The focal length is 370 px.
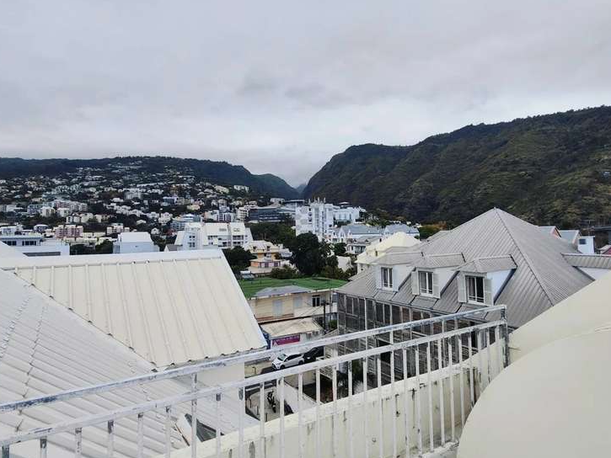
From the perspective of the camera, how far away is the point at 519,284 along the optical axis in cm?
1372

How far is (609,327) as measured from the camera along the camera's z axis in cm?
259

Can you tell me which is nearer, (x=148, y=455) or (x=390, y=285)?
(x=148, y=455)

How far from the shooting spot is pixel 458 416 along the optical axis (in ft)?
11.2

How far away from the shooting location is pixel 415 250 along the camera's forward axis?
1869 centimetres

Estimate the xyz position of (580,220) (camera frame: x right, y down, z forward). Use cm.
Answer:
(4107, -129, 5465)

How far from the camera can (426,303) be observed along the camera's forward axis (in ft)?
52.0

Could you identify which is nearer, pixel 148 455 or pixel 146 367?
pixel 148 455

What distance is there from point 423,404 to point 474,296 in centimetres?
1273

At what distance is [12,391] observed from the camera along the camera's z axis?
8.78 feet

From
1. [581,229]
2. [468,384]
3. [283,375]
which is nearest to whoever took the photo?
[283,375]

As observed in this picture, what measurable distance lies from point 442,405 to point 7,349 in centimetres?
383

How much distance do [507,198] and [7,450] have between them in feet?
277

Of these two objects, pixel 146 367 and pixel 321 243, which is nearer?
pixel 146 367

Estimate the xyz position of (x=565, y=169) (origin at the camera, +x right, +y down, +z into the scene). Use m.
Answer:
(52.82, -12.01, 74.03)

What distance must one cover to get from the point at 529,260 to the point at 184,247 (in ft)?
223

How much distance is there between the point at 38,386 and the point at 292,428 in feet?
6.78

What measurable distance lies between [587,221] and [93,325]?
6534 cm

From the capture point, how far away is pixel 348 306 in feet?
67.3

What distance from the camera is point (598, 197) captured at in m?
57.6

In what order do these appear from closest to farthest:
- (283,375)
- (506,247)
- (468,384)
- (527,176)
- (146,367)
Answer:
(283,375) → (468,384) → (146,367) → (506,247) → (527,176)

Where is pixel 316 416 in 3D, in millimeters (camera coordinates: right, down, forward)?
(82, 1282, 2623)

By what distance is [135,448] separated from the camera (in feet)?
9.86
